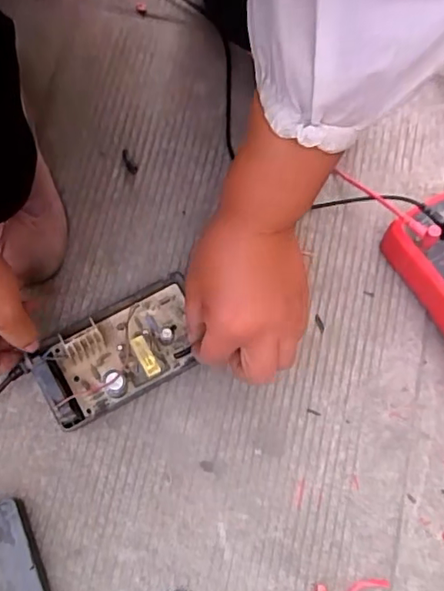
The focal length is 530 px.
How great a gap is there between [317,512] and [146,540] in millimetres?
145

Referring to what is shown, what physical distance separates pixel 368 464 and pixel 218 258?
23.1cm

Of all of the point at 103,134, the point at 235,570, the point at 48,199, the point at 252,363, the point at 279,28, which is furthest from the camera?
the point at 103,134

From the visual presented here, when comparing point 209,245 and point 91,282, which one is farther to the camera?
point 91,282

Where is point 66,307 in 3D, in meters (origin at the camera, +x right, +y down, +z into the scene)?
(-0.143, 0.013, 0.468)

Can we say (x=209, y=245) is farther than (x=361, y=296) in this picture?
No

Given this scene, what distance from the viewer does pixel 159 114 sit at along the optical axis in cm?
53.9

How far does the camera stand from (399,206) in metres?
0.486

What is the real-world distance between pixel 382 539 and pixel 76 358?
29.7 cm

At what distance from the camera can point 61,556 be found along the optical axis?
1.319 ft

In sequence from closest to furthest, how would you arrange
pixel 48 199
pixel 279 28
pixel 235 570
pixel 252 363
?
pixel 279 28 → pixel 252 363 → pixel 235 570 → pixel 48 199

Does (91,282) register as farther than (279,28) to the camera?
Yes

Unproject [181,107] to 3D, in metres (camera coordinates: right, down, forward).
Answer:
(-0.044, -0.183, 0.544)

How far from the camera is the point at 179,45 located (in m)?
0.563

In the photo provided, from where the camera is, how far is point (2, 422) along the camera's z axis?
16.84 inches

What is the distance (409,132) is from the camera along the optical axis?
56.1 centimetres

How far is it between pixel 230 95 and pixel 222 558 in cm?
43.3

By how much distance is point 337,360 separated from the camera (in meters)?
0.483

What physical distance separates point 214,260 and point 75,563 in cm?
27.0

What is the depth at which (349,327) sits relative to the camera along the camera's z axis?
49.4 cm

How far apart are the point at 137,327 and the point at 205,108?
236 millimetres

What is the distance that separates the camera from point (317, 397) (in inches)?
18.56

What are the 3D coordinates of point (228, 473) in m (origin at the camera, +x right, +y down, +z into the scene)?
(0.004, 0.154, 0.441)
